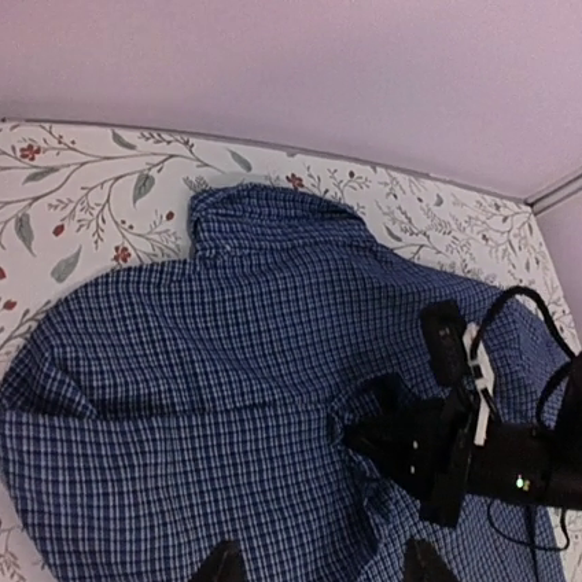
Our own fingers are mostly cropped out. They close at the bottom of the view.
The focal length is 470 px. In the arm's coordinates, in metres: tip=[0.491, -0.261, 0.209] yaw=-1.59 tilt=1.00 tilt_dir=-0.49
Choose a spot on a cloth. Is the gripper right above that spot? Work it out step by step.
Cloth: at (166, 419)
Going straight down, the gripper lands at: (132, 520)
Gap right in the picture ≈ 0.017 m
Gap up in the picture ≈ 0.064 m
Picture right, in the arm's axes = (cos(yaw), sin(yaw)) = (cos(-1.59), sin(-1.59)) = (-0.019, -1.000)
Picture up, in the arm's axes = (-sin(yaw), cos(yaw)) = (1.000, -0.019)
Move = gap right * picture right + gap up * picture up = 0.017 * (-0.019, -1.000) + 0.064 * (1.000, -0.019) = (0.064, -0.018) m
Target = tip + move = (0.491, -0.261) + (0.064, -0.018) = (0.555, -0.279) m
Length of the move = sqrt(0.064^2 + (-0.018)^2) = 0.066 m
Lined up (within 0.02 m)? 0.066 >= 0.02, so no
